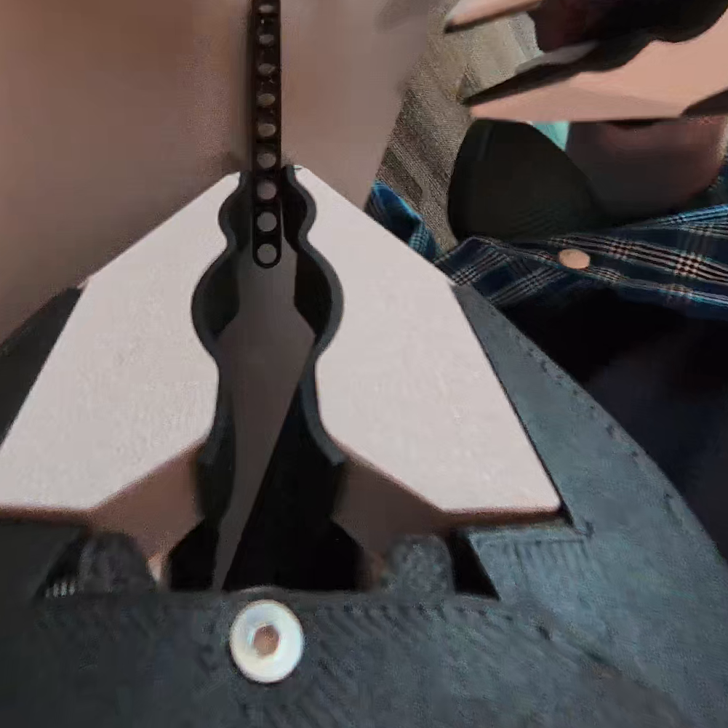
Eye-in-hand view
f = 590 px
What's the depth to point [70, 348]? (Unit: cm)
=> 7.9 centimetres
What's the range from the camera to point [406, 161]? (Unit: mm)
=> 1489 millimetres
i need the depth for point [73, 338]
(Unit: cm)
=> 8.0 centimetres
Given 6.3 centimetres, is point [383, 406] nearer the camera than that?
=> no
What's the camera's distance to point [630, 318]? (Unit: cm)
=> 24.1 centimetres
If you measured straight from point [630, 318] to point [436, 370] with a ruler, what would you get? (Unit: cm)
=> 18.1 centimetres
